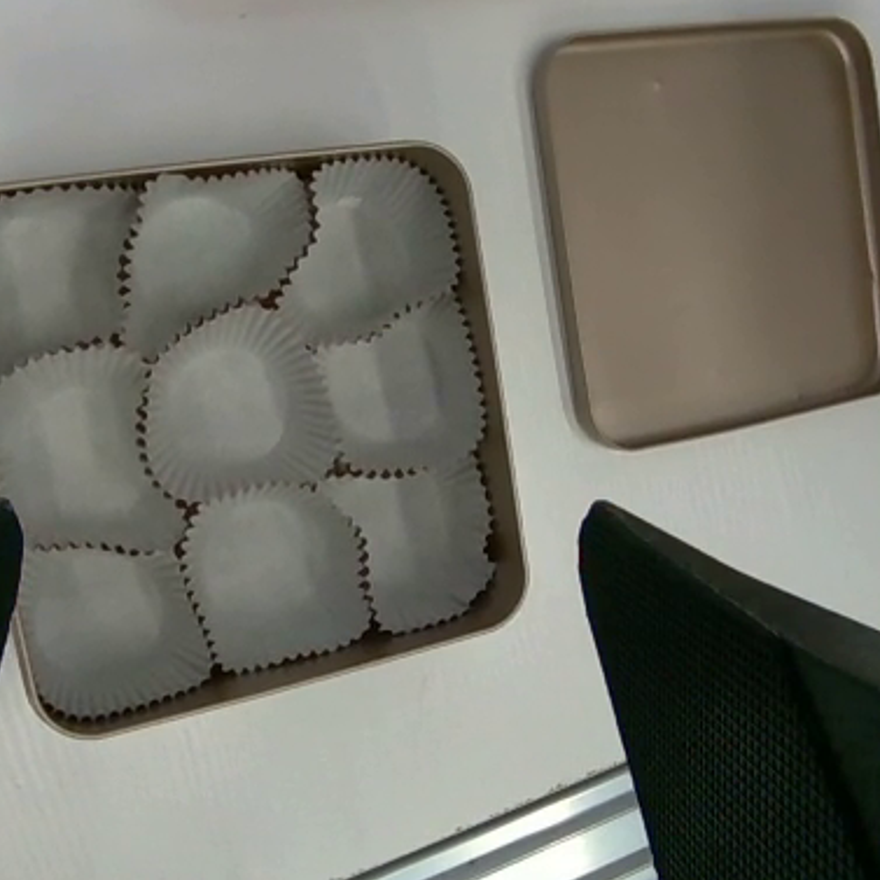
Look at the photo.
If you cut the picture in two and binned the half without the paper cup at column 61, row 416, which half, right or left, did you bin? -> right
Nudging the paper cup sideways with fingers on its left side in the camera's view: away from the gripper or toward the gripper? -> toward the gripper
